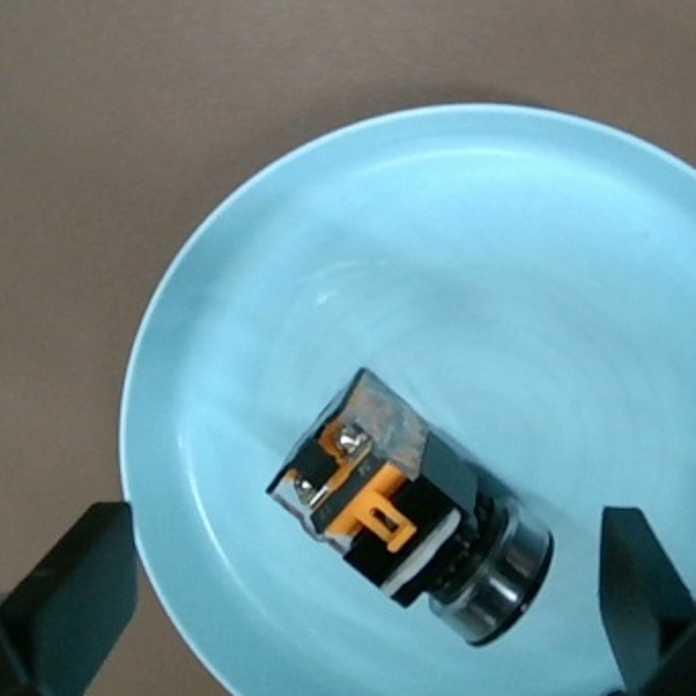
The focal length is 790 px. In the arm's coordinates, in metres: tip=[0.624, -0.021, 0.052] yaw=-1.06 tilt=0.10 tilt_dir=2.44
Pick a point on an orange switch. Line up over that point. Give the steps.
Orange switch: at (407, 515)
Where the gripper would land: (381, 502)
Offset right in the picture ≈ 0.006 m
Offset up in the picture ≈ -0.003 m
Picture right, in the arm's axes = (cos(yaw), sin(yaw)) = (cos(-1.06), sin(-1.06)) = (0.489, -0.872)
Picture up, in the arm's axes = (-sin(yaw), cos(yaw)) = (0.872, 0.489)
Move = offset right * picture right + offset up * picture up = 0.006 * (0.489, -0.872) + (-0.003) * (0.872, 0.489) = (0.000, -0.007) m
Target = tip + move = (0.624, -0.021) + (0.000, -0.007) = (0.624, -0.028) m
Distance to move = sqrt(0.000^2 + (-0.007)^2) = 0.007 m
Lined up before the move (within 0.02 m)? 0.007 < 0.02, so yes
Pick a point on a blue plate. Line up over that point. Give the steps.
Blue plate: at (615, 282)
Where the gripper would land: (381, 502)
Offset right in the picture ≈ 0.058 m
Offset up in the picture ≈ 0.048 m
Picture right, in the arm's axes = (cos(yaw), sin(yaw)) = (cos(-1.06), sin(-1.06)) = (0.489, -0.872)
Picture up, in the arm's axes = (-sin(yaw), cos(yaw)) = (0.872, 0.489)
Move = offset right * picture right + offset up * picture up = 0.058 * (0.489, -0.872) + 0.048 * (0.872, 0.489) = (0.070, -0.027) m
Target = tip + move = (0.624, -0.021) + (0.070, -0.027) = (0.694, -0.048) m
Distance to move = sqrt(0.070^2 + (-0.027)^2) = 0.075 m
Lined up before the move (within 0.02 m)? 0.075 >= 0.02, so no
